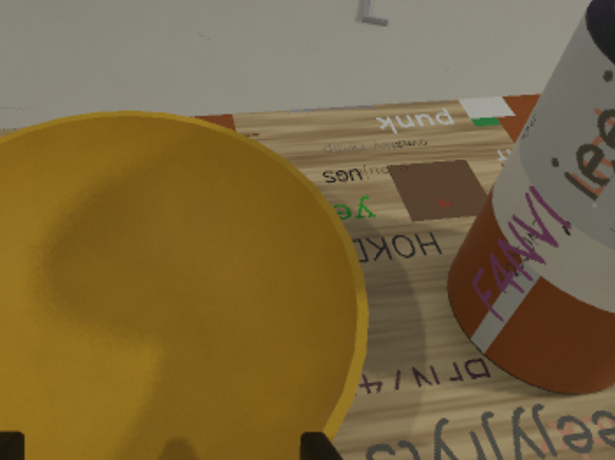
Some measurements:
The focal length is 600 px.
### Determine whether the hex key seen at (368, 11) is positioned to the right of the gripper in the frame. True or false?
true

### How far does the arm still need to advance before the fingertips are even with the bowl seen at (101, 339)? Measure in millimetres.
about 76 mm

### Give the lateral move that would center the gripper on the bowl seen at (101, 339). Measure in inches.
left by 1.1 in

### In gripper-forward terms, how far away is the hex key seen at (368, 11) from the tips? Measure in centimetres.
about 24.0 cm

